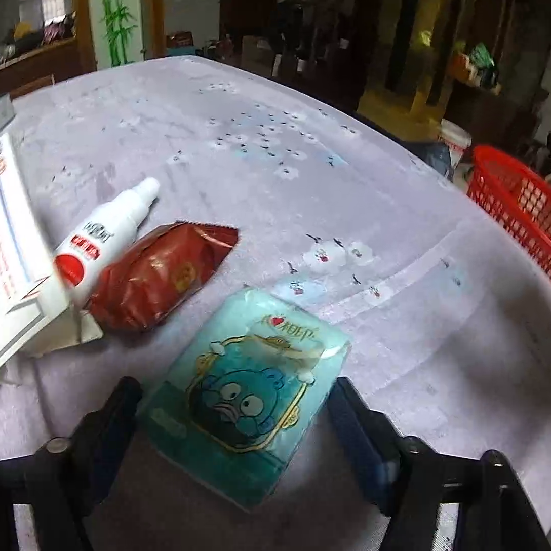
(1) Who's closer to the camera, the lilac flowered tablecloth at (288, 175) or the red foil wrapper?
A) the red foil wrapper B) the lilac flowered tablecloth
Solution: A
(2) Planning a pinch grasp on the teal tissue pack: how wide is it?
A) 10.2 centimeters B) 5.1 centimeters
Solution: B
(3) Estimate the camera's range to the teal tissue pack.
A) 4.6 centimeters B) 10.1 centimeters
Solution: B
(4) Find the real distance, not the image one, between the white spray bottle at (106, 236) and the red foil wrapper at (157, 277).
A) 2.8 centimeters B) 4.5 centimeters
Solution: B
